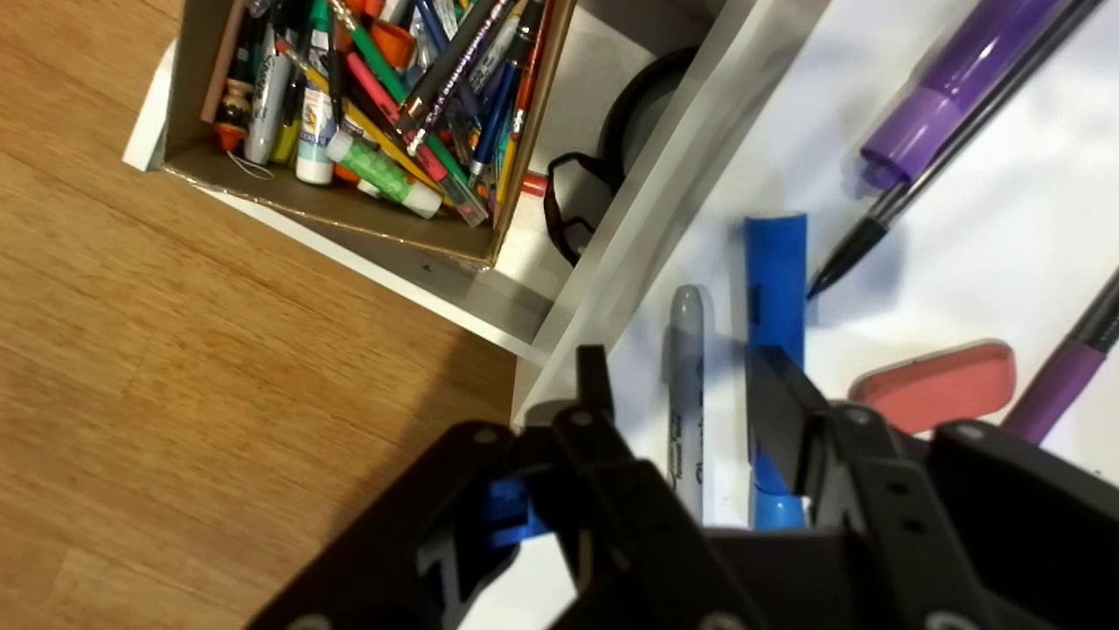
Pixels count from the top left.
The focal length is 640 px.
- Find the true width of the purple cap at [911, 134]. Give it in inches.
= 0.7
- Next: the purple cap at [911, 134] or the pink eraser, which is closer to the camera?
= purple cap
